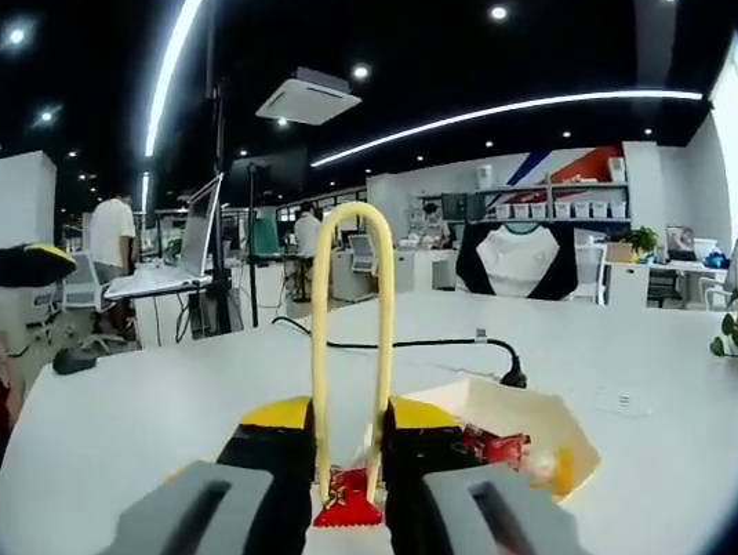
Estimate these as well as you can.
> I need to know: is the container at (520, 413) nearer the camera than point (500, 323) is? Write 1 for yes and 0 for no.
1
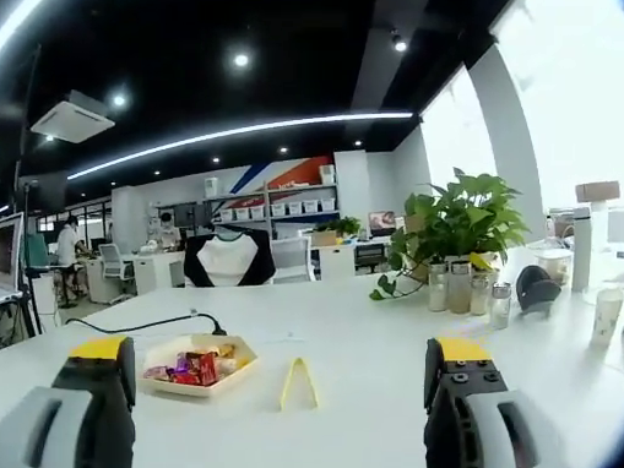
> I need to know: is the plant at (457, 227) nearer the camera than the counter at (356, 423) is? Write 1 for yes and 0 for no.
0
